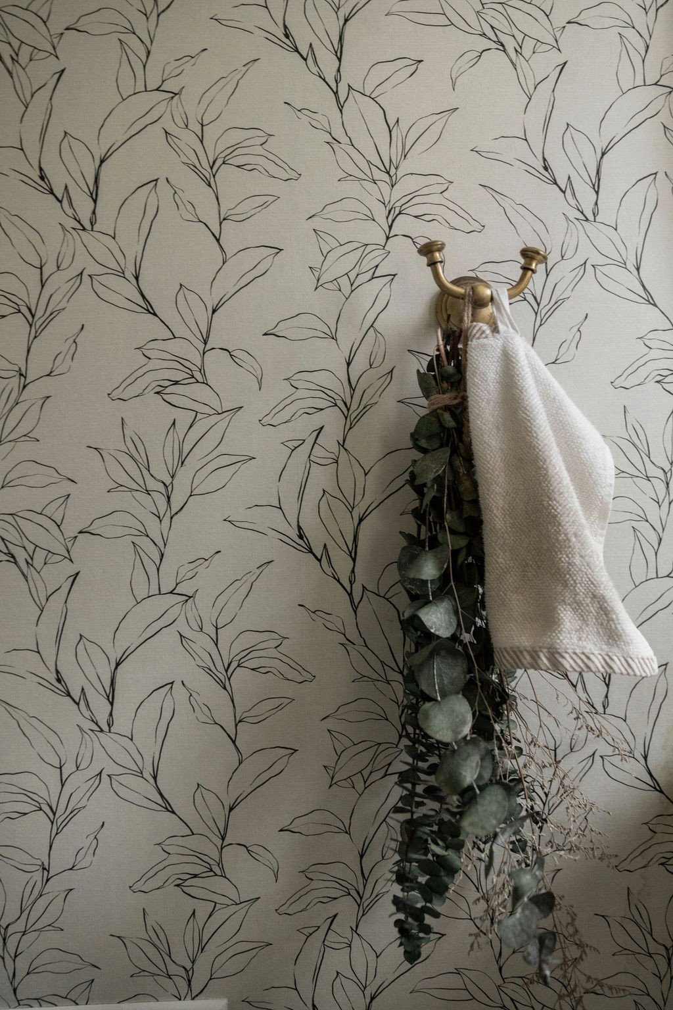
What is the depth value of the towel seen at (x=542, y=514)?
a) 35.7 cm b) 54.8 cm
b
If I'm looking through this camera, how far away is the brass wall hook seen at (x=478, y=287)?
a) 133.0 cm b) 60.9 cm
b
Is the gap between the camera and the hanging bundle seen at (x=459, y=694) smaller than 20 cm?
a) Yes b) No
b
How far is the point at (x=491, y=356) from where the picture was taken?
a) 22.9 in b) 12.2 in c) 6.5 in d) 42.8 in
a
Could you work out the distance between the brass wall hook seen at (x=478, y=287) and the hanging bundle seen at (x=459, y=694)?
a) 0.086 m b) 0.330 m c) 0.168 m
b
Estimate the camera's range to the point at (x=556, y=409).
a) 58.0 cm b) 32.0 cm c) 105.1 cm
a
